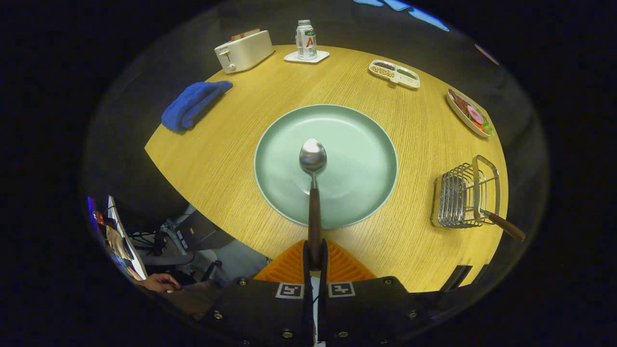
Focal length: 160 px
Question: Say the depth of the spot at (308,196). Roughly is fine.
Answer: 9 inches

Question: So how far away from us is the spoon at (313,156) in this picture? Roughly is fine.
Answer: 9 inches

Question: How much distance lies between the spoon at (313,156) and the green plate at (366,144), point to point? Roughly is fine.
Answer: 4 inches

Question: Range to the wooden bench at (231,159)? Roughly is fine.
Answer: 10 inches

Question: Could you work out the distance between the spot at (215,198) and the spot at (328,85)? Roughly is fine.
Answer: 15 inches

